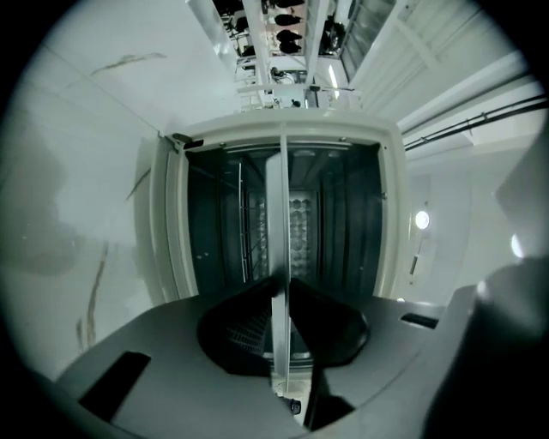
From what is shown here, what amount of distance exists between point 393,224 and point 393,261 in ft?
0.13

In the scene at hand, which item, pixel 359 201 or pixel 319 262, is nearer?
pixel 359 201

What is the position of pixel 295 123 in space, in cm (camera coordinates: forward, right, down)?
(9.9, 1.6, -8.3)

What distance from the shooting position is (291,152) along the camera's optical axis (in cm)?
14.2

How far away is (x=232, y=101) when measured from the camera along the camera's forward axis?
0.29 m

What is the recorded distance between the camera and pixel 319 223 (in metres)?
0.33

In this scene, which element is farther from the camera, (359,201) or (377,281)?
(359,201)

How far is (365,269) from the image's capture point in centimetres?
13.6

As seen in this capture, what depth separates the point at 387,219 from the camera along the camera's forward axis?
0.346ft

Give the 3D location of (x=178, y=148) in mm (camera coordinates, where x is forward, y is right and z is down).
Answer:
(109, -105, -75)

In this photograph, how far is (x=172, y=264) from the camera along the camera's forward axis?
0.11 metres

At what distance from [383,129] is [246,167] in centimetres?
17.2

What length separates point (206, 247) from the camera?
0.17 metres

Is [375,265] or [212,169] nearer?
[375,265]

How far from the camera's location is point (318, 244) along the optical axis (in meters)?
0.33

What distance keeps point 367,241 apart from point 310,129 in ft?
0.45

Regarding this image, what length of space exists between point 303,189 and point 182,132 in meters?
0.28
